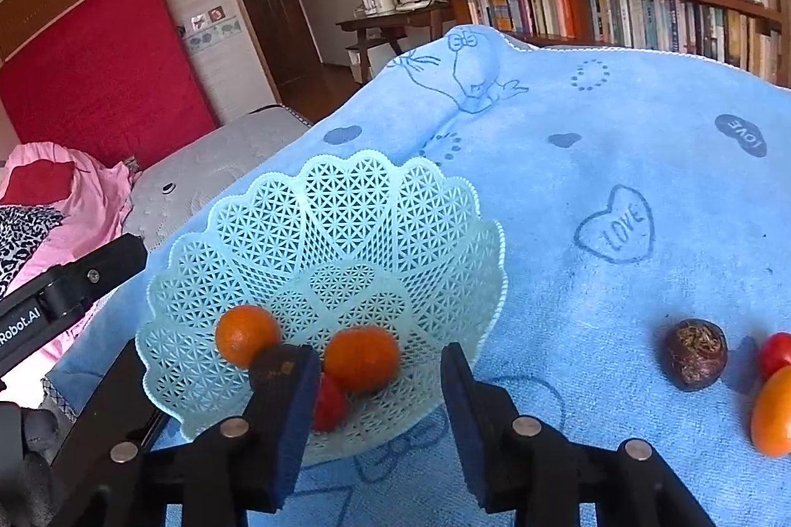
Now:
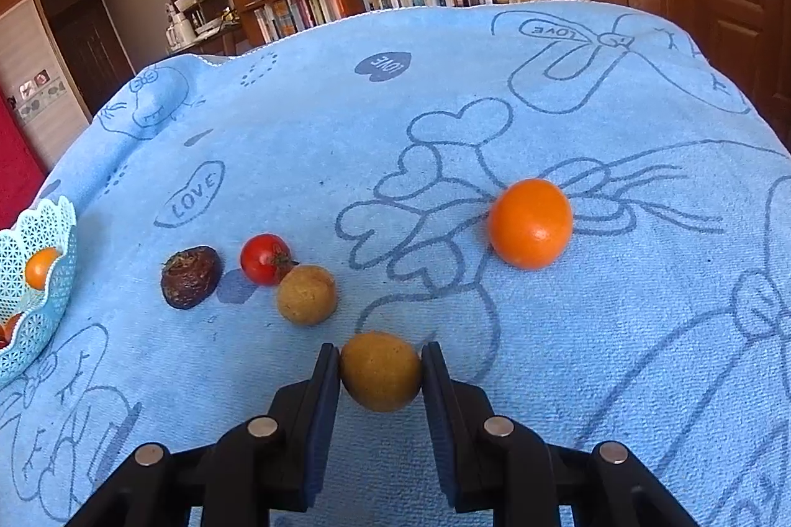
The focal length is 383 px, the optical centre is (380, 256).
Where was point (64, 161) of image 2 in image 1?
[358, 105]
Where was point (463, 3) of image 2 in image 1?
[695, 46]
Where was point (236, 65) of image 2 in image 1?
[549, 58]
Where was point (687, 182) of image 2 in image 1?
out of view
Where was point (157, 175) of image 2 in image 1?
[532, 171]
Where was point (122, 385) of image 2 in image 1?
hidden
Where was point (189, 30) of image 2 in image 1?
out of view
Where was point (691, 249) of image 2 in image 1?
out of view
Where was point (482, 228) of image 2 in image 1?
out of view
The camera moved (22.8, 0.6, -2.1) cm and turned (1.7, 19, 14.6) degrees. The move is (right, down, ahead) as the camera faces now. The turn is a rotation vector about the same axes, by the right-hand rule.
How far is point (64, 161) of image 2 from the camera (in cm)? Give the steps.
In image 1: (358, 105)
Lens distortion: too large to triangulate
Depth by eye ~ 35.1 cm
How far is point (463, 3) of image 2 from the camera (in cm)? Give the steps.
In image 1: (695, 46)
Lens distortion: too large to triangulate
Depth by eye ~ 103.8 cm
